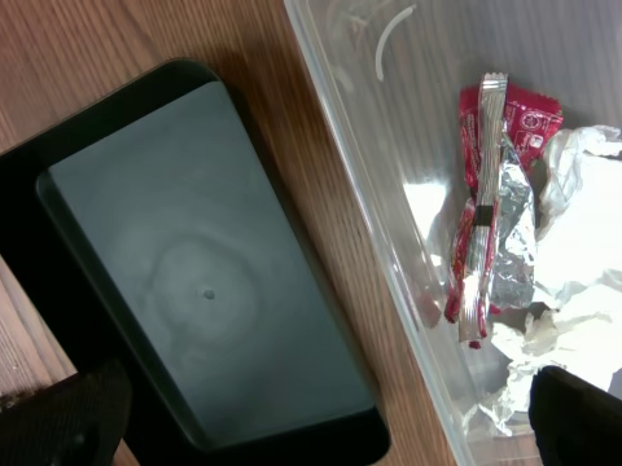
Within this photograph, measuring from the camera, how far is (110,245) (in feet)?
1.005

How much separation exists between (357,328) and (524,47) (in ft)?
0.650

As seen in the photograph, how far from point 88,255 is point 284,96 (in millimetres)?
185

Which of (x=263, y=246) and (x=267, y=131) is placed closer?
(x=267, y=131)

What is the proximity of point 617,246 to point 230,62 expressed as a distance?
0.785 ft

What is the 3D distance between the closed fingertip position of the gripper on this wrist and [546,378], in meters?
0.047

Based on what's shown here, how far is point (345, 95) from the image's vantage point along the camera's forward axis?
0.803 feet

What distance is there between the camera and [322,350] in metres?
0.299

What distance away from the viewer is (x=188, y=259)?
298 millimetres

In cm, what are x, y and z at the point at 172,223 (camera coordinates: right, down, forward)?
(-9.4, -0.7, 29.1)

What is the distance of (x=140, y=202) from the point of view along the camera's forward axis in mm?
292

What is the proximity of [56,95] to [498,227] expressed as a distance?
0.282 meters

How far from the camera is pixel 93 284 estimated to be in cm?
31.6

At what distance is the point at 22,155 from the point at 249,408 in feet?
0.768

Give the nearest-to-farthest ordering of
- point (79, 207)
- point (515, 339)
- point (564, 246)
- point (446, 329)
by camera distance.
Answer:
point (564, 246) < point (515, 339) < point (446, 329) < point (79, 207)

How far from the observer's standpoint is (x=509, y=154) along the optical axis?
189mm

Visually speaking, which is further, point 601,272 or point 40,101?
point 40,101

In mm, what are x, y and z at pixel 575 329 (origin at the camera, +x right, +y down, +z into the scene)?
(149, 54, 228)

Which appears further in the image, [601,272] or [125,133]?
[125,133]

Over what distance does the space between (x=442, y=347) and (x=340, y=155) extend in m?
0.144

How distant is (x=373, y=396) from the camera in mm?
291

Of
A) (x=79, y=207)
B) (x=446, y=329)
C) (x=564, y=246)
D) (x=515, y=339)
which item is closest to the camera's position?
(x=564, y=246)

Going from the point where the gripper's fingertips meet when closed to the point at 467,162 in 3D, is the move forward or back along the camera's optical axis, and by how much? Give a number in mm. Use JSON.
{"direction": "forward", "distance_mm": 111}

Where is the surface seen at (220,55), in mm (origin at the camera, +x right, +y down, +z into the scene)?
(-53, -106, 253)

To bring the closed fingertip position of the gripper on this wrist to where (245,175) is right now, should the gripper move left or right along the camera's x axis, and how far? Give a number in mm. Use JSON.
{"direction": "left", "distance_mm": 45}

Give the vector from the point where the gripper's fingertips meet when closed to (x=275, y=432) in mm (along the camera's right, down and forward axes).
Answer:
(-31, 123, 234)

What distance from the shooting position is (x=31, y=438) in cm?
6.7
